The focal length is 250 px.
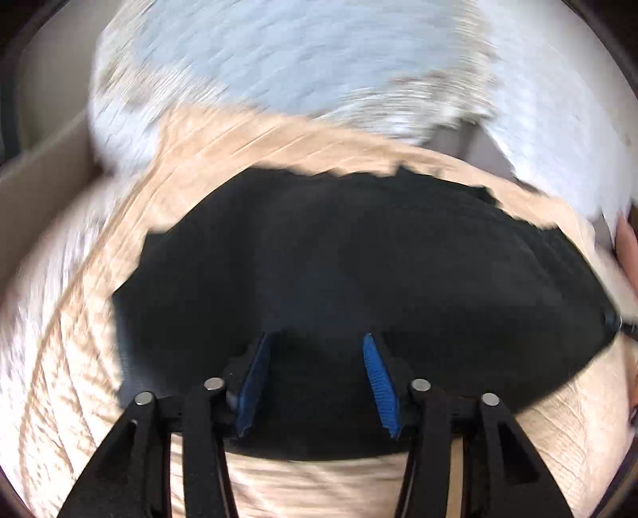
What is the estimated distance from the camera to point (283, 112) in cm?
29.4

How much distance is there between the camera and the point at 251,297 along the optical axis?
0.140 metres

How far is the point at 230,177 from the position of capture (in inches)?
10.02

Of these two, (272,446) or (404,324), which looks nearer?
(272,446)

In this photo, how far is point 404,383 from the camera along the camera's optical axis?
0.078 metres

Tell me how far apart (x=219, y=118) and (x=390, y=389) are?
0.339 metres

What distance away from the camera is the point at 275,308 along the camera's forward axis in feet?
0.454

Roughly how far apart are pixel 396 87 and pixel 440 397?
0.378 meters

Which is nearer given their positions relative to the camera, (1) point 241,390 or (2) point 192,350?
(1) point 241,390

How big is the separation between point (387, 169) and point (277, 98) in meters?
0.192

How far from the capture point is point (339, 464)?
0.092 metres

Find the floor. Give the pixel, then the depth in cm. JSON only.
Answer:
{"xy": [451, 140], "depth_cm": 32.9}

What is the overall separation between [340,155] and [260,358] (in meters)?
0.299

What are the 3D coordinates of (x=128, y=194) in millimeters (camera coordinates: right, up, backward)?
(-214, 89, -210)

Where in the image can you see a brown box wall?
(40, 171)

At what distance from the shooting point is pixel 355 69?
25.4 centimetres

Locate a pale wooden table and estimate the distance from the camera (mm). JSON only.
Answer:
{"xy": [239, 140], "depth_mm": 276}

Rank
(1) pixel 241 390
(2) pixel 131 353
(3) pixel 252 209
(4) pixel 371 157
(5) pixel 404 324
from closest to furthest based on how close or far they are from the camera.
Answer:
(1) pixel 241 390 → (2) pixel 131 353 → (5) pixel 404 324 → (3) pixel 252 209 → (4) pixel 371 157

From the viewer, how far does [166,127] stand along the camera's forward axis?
24.1 centimetres

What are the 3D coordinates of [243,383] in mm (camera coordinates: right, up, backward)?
(-26, -39, -78)

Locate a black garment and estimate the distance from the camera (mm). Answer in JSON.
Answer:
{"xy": [339, 247], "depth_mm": 172}
